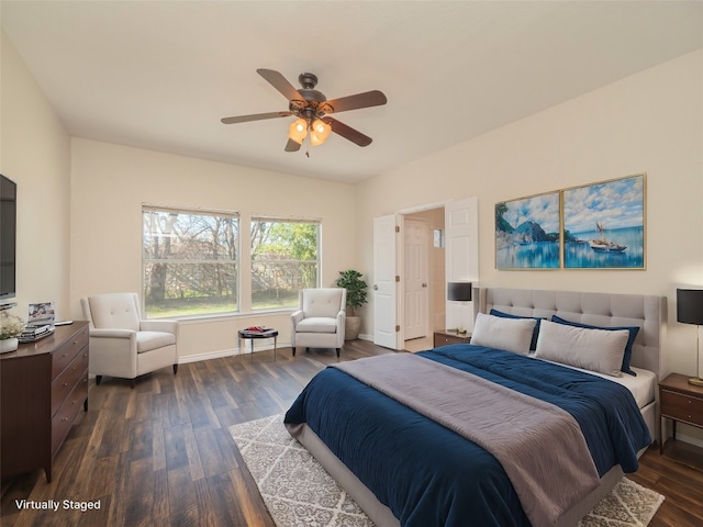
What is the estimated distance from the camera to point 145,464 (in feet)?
7.29

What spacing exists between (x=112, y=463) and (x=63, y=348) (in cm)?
86

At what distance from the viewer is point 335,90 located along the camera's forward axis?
2906mm

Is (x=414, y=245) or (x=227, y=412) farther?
(x=414, y=245)

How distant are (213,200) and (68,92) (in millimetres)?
2066

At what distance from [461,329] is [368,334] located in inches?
88.0

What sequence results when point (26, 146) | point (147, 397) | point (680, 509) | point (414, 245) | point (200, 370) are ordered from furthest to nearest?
point (414, 245) → point (200, 370) → point (147, 397) → point (26, 146) → point (680, 509)

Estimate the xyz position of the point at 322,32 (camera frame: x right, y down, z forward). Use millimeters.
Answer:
(-197, -1565, 2203)

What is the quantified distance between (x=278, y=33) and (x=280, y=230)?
11.9 ft

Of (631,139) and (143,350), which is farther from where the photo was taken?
(143,350)

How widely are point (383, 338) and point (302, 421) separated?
3077 mm

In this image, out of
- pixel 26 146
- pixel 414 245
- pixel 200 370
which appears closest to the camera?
pixel 26 146

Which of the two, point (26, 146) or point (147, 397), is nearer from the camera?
point (26, 146)

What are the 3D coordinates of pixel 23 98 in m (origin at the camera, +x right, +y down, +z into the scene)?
(-2.58, -1.30, 2.56)

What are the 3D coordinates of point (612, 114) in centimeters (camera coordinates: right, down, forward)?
(229, -131, 286)

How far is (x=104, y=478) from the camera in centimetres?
207

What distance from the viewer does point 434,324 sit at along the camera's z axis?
6434mm

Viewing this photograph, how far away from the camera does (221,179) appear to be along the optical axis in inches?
195

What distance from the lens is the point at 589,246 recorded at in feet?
9.87

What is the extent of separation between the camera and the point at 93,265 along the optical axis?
4125 millimetres

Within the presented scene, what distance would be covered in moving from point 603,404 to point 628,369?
2.73 ft

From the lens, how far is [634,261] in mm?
2730

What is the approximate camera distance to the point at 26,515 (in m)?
1.75
